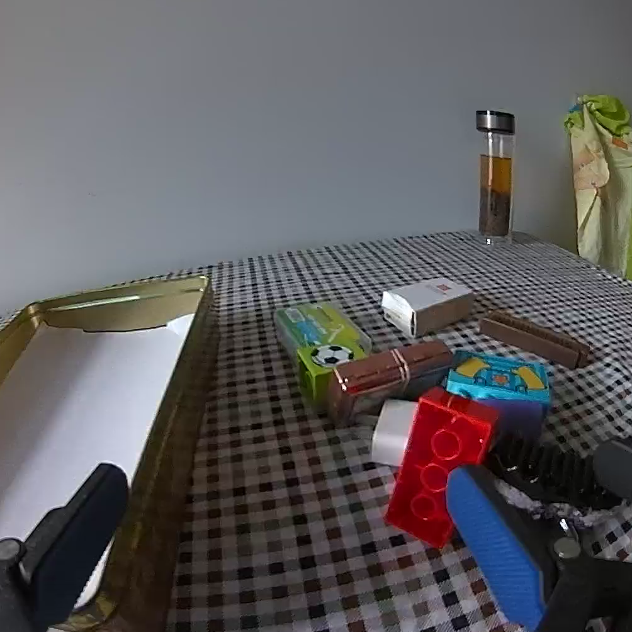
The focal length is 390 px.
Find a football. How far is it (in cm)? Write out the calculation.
Pixel: (327, 354)
Edge pixels: (311, 355), (353, 355)
Size in pixels = 353 - 311 = 42 px
Actual size ≈ 2.5 cm
Depth = focal length × actual size / size in pixels = 390 × 2.5 / 42 = 23.2 cm
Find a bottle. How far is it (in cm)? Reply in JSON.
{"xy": [494, 126], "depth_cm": 42.8}
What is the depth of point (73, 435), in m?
0.220
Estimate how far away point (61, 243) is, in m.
0.463
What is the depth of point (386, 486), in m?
0.179
